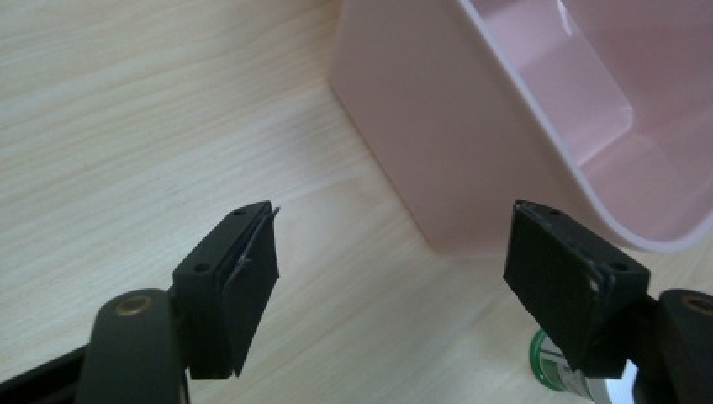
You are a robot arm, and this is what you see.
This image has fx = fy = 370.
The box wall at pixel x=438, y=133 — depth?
0.150 m.
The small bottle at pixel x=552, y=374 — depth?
0.210 m.
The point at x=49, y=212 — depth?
0.179 m.
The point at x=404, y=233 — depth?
0.222 m.
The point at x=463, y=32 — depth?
0.109 m.
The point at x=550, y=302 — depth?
0.081 m.
